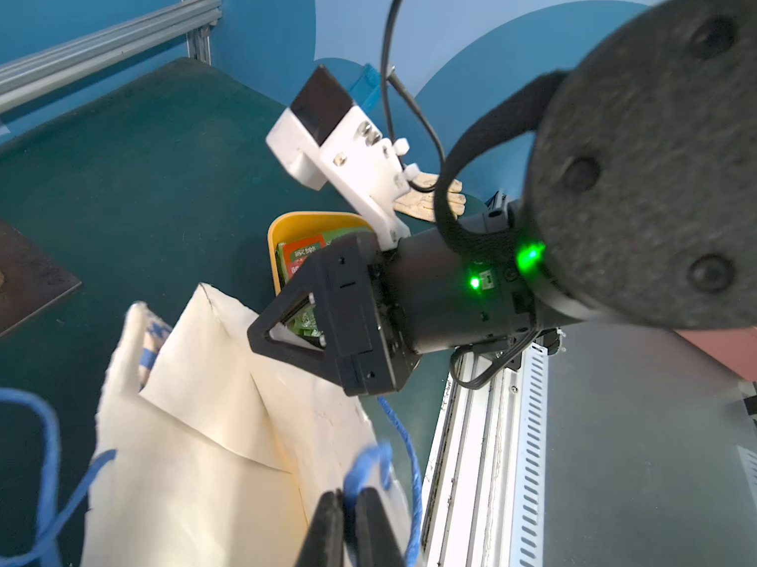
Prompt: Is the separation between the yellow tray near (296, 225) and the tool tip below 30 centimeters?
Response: no

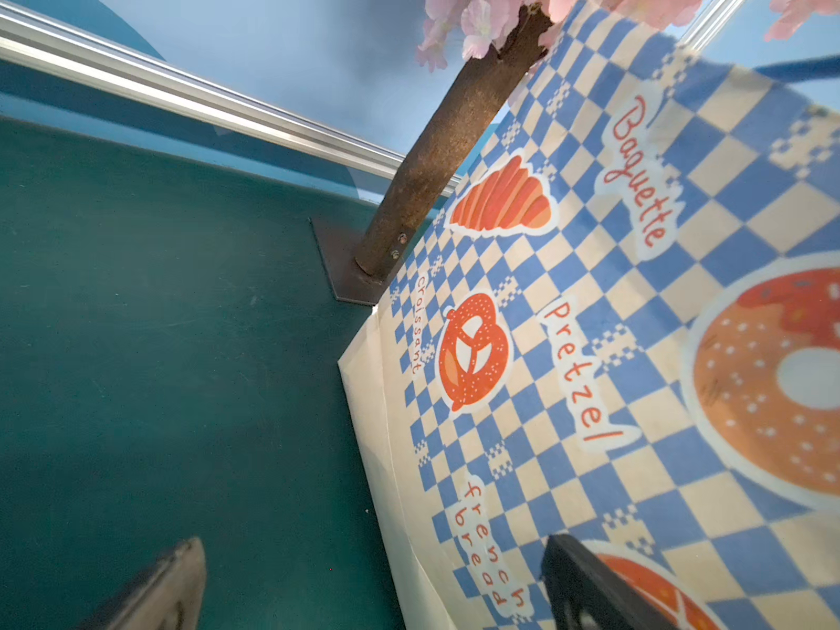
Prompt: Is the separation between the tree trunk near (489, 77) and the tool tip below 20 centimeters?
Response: no

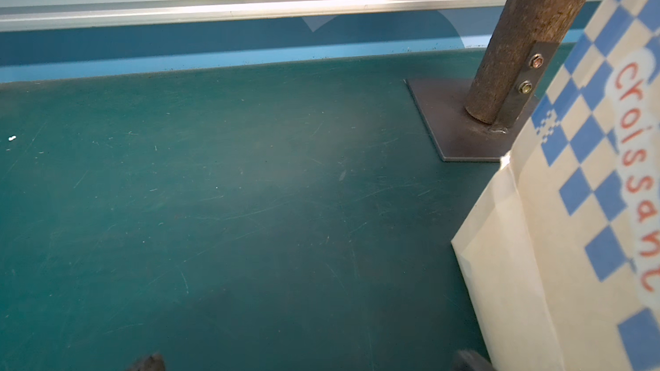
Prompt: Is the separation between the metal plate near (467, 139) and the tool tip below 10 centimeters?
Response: no

